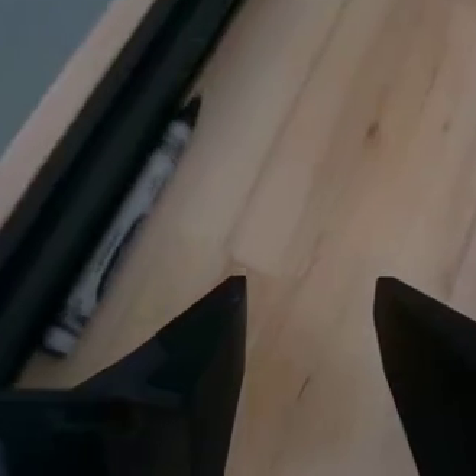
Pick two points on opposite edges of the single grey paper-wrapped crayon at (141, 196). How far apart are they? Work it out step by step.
Actual size ≈ 8.8 cm
Endpoints: (51, 352), (196, 102)
Apparent size = √((196 − 51)² + (352 − 102)²) = 289 px
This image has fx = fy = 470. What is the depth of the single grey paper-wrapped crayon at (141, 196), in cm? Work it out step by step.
Depth = focal length × actual size ÷ apparent size = 470 × 8.8 ÷ 289 = 14.3 cm
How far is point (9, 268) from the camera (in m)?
0.121
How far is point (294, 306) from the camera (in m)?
0.146
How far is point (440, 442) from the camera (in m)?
0.075
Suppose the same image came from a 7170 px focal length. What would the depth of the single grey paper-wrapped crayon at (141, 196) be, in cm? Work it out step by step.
Depth = focal length × actual size ÷ apparent size = 7170 × 8.8 ÷ 289 = 218.3 cm
